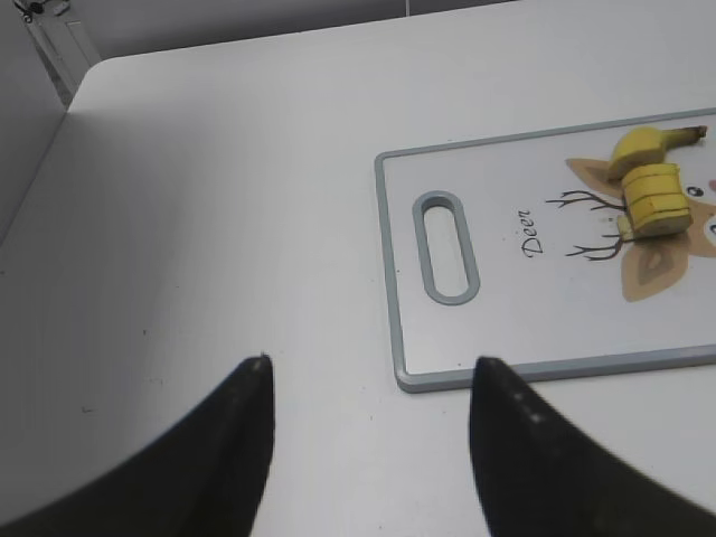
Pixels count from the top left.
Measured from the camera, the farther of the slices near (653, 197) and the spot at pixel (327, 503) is the slices near (653, 197).
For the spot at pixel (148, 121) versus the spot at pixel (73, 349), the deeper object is the spot at pixel (148, 121).
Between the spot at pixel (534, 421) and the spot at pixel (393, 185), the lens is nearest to the spot at pixel (534, 421).
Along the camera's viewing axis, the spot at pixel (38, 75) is 21.3 inches out.
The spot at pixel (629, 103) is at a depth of 19.5 inches.
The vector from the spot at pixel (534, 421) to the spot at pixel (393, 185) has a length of 14.9 inches.
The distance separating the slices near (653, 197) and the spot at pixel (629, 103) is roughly 6.1 inches.
